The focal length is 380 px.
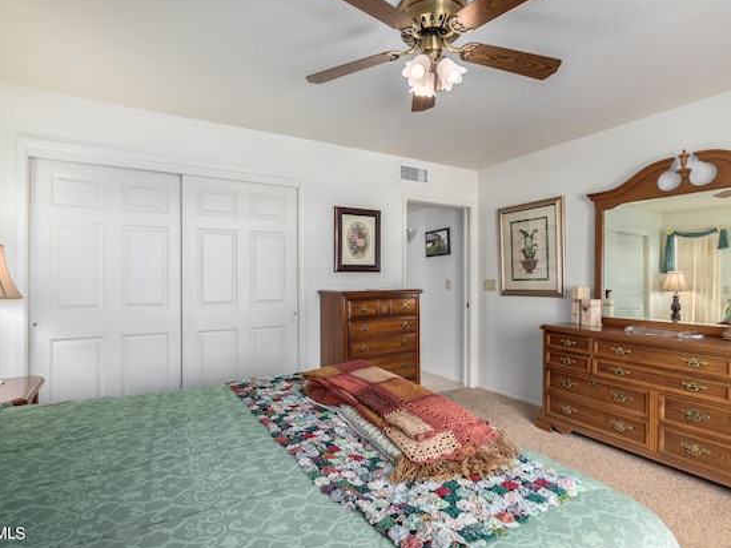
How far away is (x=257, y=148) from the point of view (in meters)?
3.21

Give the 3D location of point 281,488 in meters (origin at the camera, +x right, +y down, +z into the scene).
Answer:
(-0.21, 0.55, 0.96)

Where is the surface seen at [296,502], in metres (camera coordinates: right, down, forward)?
(-0.17, 0.55, 0.90)

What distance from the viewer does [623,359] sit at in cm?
270

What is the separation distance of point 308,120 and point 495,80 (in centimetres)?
140

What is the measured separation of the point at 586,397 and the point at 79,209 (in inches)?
154

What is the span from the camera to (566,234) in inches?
141

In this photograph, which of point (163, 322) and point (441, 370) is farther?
point (441, 370)

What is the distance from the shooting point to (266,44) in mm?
2006

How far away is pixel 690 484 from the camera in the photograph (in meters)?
2.32

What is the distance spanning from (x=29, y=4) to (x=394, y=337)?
9.81ft

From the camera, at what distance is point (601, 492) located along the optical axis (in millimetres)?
1001

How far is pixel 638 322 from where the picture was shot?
302 cm

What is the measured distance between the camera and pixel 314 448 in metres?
1.20

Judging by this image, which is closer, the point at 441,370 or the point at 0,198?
the point at 0,198

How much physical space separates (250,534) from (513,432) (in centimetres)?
284

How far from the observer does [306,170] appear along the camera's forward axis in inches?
135

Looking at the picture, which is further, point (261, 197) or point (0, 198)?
point (261, 197)

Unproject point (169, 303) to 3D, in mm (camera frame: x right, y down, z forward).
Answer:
(-1496, 229, 2872)

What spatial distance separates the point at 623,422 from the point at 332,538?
2.71 meters

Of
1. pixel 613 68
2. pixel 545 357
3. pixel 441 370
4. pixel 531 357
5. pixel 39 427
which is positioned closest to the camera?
pixel 39 427

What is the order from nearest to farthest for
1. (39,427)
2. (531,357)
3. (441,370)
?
(39,427) < (531,357) < (441,370)

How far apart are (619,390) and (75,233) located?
156 inches
